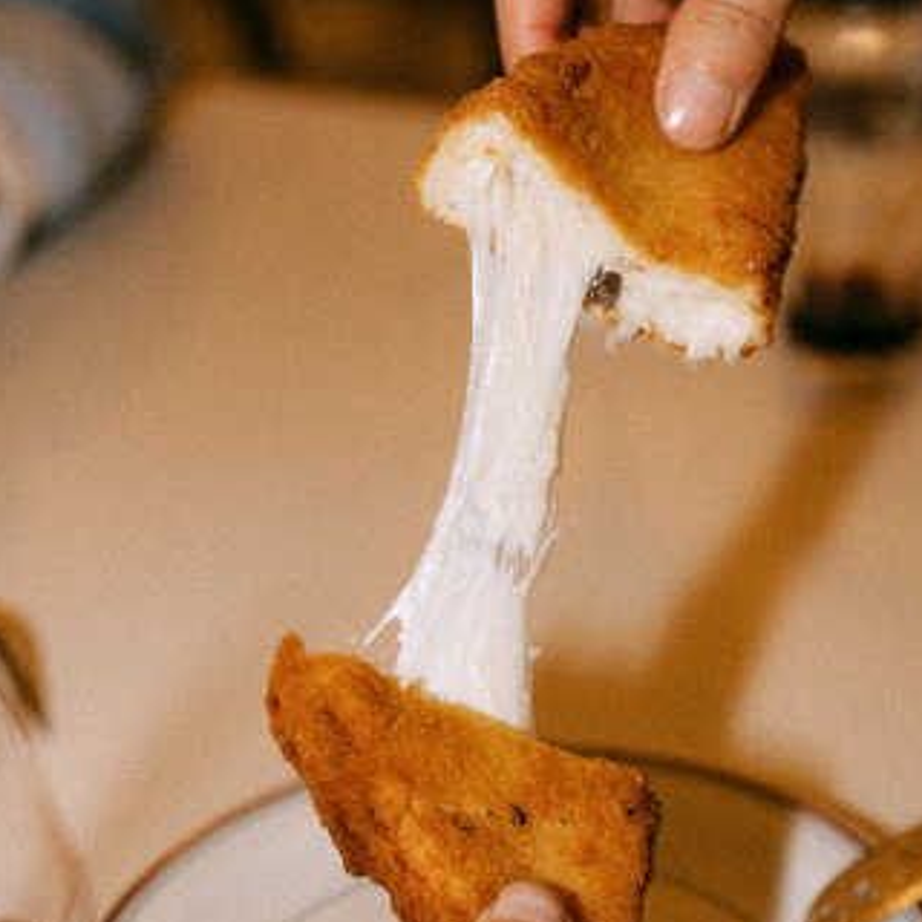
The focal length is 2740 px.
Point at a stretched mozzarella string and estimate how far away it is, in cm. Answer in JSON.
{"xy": [497, 453], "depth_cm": 63.3}
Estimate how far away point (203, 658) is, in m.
0.79
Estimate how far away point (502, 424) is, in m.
0.63
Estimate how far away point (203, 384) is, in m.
0.92
